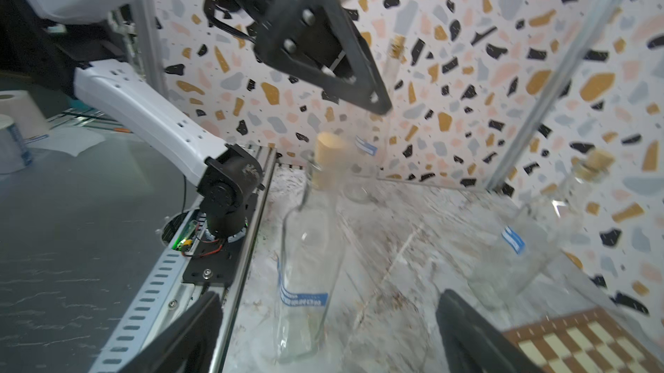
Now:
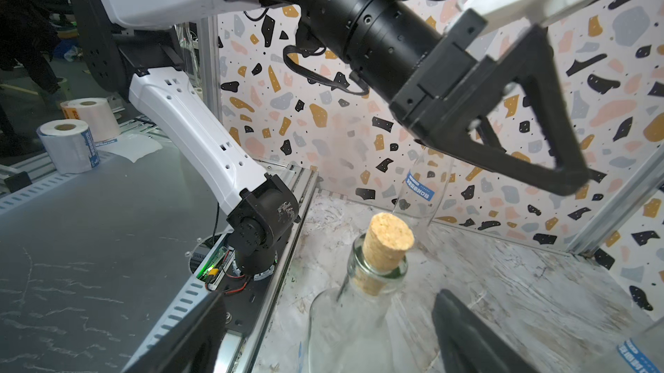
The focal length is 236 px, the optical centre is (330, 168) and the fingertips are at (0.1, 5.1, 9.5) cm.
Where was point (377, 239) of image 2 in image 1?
[322, 145]
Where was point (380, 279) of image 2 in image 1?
[328, 172]
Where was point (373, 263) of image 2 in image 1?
[322, 163]
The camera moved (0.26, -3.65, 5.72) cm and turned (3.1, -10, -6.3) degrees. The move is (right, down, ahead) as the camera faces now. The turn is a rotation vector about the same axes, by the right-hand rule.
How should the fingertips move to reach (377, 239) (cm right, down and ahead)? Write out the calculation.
Match in image 1: (322, 145)
Lens distortion: small, but non-square pixels can throw off triangulation
Depth by eye ≈ 10.9 cm
Right of the camera ≈ 2.2 cm
Down from the camera ≈ 3.1 cm
From the fingertips = (right, down, depth) - fingertips = (2.2, 3.1, 10.9) - (0.1, 5.1, 9.5) = (2.1, -2.0, 1.4) cm
Is that point where the fingertips would close? no
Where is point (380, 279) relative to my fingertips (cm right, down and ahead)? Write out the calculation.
Match in image 1: (328, 172)
Lens distortion: small
Without the rotation = (328, 172) rotated by (-3.1, 10, 6.3) degrees = (368, 187)
Parallax in y = 187 - 279 = -92 px
Pixels from centre = 187 - 168 = 19 px
Depth = (focal length * move down - pixels from centre * move ahead) / parallax = (236 * (-3.65) - 19 * 5.72) / (-92) = (-861.4 - 108.68) / (-92) = -970.08 / (-92) = 10.5 cm
Right of the camera ≈ 2.2 cm
Down from the camera ≈ 4.6 cm
From the fingertips = (right, down, depth) - fingertips = (2.2, 4.6, 10.5) - (0.1, 5.1, 9.5) = (2.1, -0.5, 1.0) cm
Is that point where the fingertips would close? maybe
